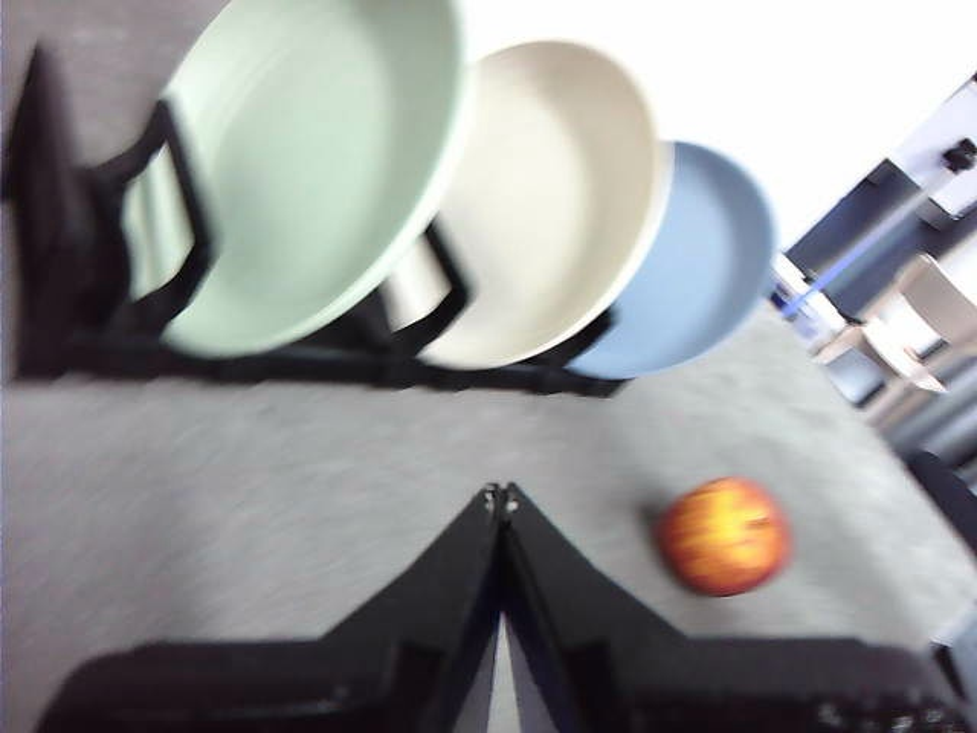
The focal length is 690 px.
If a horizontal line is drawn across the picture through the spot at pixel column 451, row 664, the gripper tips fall above it.
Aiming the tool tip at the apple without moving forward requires 5 inches to the right and 7 inches down.
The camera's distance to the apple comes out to 17 inches.
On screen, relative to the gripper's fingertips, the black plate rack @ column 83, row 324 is higher.
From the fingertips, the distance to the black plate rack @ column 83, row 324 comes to 9 inches.
